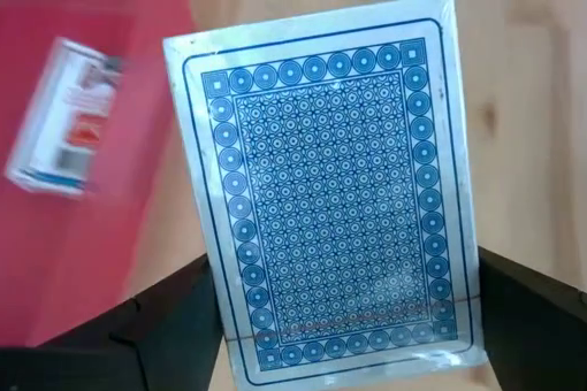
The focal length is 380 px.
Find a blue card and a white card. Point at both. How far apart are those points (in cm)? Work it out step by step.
Blue card: pixel (332, 190), depth ≈ 8.6 cm
White card: pixel (68, 115), depth ≈ 21.9 cm
Gap in the image plane ≈ 15.8 cm
Depth gap = 21.9 − 8.6 = 13.3 cm
Distance = √(gap in the image plane² + depth gap²) = √(15.8² + 13.3²) = 20.7 cm
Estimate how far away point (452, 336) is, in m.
0.094
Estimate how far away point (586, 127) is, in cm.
22.0
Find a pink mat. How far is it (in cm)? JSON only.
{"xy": [21, 231], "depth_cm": 22.8}
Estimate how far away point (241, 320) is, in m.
0.091
